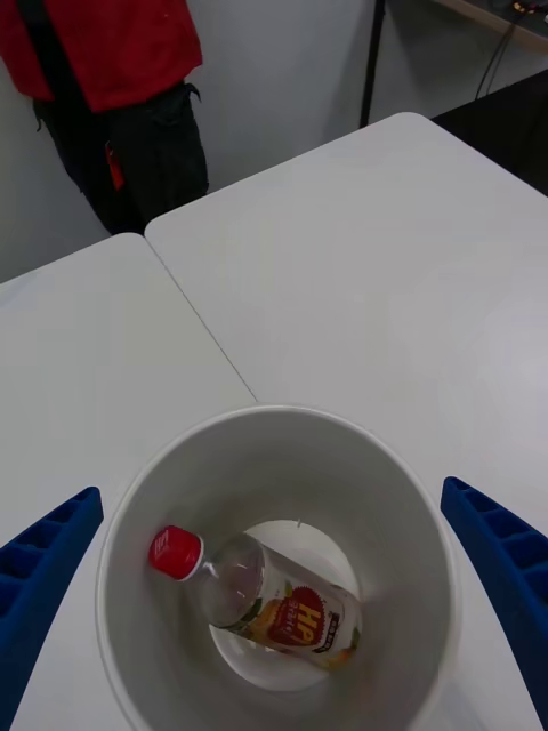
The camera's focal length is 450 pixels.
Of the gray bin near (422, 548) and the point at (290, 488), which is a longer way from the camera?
The point at (290, 488)
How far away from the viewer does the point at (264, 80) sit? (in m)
1.527 meters
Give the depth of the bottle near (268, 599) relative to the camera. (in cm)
30.4 centimeters
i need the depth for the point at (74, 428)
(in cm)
55.6 centimeters
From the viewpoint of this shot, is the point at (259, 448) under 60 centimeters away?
Yep
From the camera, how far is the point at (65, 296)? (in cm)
67.1 centimeters
